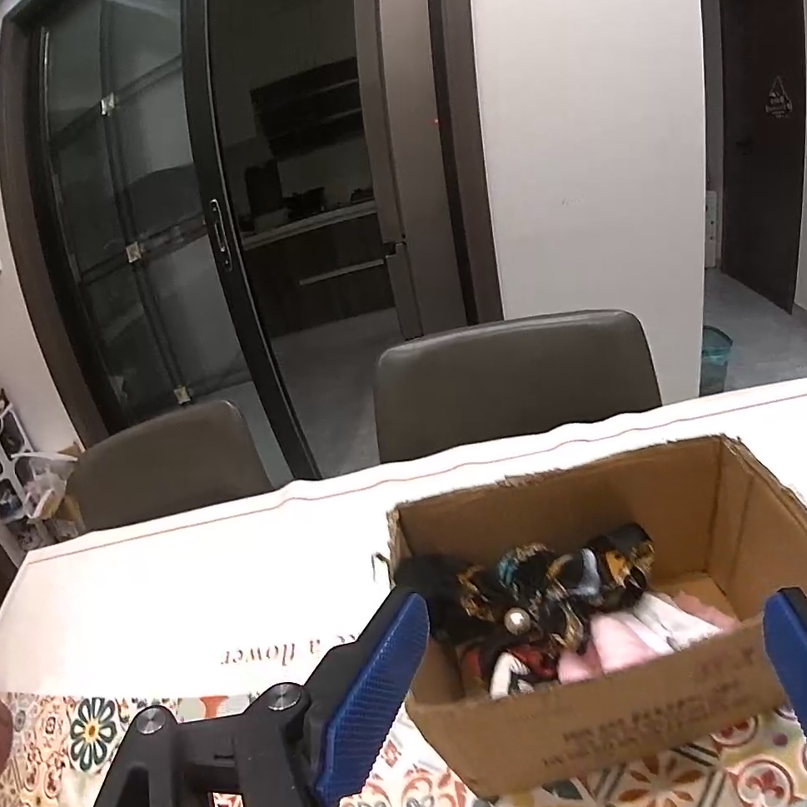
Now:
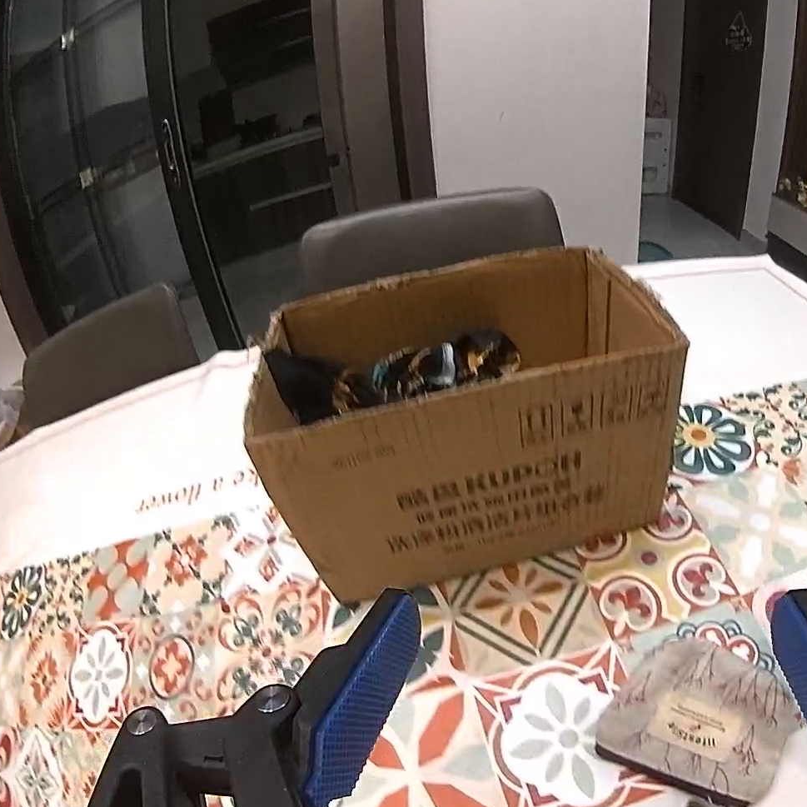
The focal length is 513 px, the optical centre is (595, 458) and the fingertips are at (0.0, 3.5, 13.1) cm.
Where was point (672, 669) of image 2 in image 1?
out of view
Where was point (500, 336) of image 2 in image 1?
[636, 532]
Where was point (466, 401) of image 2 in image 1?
[650, 666]
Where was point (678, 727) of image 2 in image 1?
out of view
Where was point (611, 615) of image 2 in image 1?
[749, 799]
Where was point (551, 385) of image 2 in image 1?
[731, 640]
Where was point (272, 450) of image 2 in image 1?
[441, 717]
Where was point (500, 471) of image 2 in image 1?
[665, 705]
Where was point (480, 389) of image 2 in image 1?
[664, 651]
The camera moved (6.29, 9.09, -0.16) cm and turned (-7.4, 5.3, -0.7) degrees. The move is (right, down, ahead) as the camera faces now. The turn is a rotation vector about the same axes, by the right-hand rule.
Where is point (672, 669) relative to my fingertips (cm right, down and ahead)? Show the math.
Same point in image 1: out of view, so can't triangulate
Estimated depth ≈ 26.4 cm
Right of the camera ≈ 4.2 cm
Down from the camera ≈ 11.6 cm
From the fingertips = (right, down, depth) - fingertips = (4.2, 11.6, 26.4) - (0.0, 3.5, 13.1) = (4.2, 8.1, 13.3) cm
Between the fingers? no
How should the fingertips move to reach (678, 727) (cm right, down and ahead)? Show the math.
Same point in image 1: out of view, so can't triangulate
Estimated depth ≈ 24.9 cm
Right of the camera ≈ 4.5 cm
Down from the camera ≈ 14.6 cm
From the fingertips = (right, down, depth) - fingertips = (4.5, 14.6, 24.9) - (0.0, 3.5, 13.1) = (4.5, 11.1, 11.8) cm
Between the fingers? no
